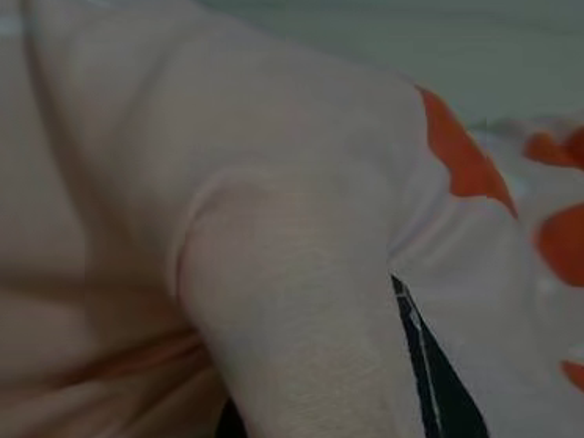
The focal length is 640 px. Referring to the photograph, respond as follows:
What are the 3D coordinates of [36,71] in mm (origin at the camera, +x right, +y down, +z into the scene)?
(-49, -28, 123)

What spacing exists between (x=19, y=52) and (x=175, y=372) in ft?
0.231

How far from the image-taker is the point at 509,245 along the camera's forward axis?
14.5 cm

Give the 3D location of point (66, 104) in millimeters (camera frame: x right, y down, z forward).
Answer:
(-39, -20, 112)

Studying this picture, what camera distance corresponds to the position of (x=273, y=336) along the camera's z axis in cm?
6.7

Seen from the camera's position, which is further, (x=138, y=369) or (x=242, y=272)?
(x=138, y=369)

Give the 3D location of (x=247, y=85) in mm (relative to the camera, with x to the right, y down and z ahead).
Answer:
(-8, -23, 111)

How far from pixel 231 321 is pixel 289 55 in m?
0.075

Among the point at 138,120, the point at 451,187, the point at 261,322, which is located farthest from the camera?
the point at 451,187

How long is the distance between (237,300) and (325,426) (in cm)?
1.6

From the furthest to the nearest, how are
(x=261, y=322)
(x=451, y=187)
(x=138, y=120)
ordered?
(x=451, y=187)
(x=138, y=120)
(x=261, y=322)

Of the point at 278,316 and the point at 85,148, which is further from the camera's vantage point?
the point at 85,148

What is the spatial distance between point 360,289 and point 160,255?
1.07 inches

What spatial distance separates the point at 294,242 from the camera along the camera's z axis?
0.073 metres

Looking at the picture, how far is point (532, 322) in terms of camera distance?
0.138 metres

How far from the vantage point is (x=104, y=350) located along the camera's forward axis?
0.114m

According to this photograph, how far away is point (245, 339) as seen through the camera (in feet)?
0.222

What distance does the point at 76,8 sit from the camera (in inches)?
5.07

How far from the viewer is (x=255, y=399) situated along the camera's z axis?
6.6 cm

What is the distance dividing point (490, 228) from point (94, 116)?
0.286 feet

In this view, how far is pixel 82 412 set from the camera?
11.3cm

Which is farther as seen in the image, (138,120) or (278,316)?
(138,120)

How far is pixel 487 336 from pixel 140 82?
0.253 feet
